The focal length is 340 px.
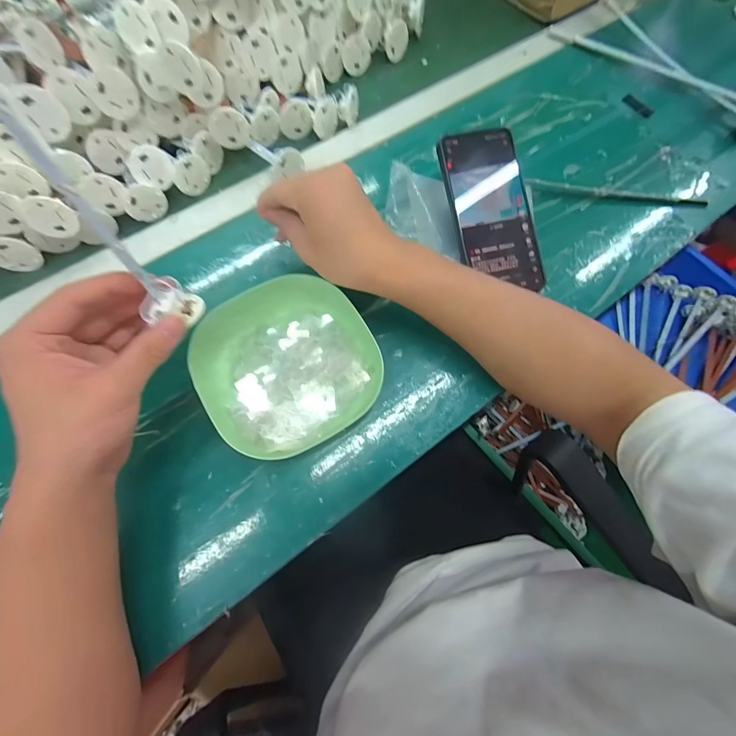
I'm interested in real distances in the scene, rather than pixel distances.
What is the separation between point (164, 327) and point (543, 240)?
363mm

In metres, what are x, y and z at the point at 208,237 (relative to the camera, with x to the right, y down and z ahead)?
(-0.164, -0.135, 0.348)

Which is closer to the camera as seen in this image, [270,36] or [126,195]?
[126,195]

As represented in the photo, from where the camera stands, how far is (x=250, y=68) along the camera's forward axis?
0.382m

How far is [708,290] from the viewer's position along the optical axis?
745mm

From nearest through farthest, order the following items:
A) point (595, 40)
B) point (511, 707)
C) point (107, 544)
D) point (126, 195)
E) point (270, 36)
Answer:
point (107, 544) → point (511, 707) → point (126, 195) → point (270, 36) → point (595, 40)

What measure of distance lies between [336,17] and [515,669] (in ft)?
2.287

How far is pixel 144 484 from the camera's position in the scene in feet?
0.874

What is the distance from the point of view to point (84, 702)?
184 millimetres

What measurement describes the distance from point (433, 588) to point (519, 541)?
13.5 cm

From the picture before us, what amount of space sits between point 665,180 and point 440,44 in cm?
35.4

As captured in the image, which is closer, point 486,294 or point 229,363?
point 486,294

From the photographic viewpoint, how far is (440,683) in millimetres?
285

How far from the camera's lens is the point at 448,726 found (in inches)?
10.02

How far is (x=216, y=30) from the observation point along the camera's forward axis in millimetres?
356

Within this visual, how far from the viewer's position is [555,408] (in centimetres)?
28.3

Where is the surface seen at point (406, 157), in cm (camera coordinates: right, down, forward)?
(4.4, -24.2, 38.9)

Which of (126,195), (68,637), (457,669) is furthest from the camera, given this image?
(126,195)

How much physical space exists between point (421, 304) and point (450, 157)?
17.0 cm

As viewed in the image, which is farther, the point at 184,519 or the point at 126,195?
the point at 126,195

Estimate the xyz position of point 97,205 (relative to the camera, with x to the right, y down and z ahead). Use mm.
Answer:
(-262, -158, 328)

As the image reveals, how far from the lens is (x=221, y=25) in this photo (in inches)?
13.94

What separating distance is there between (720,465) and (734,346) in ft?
2.634
